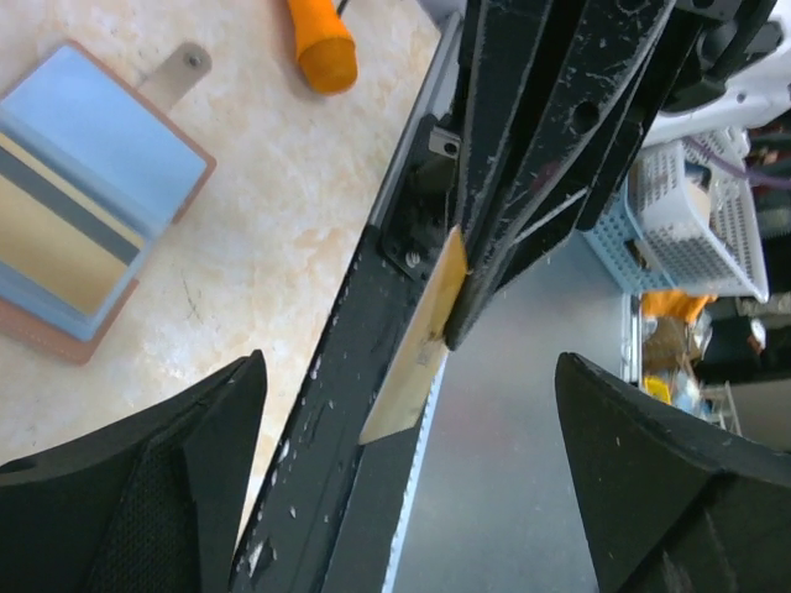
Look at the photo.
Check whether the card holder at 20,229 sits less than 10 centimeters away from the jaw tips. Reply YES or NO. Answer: NO
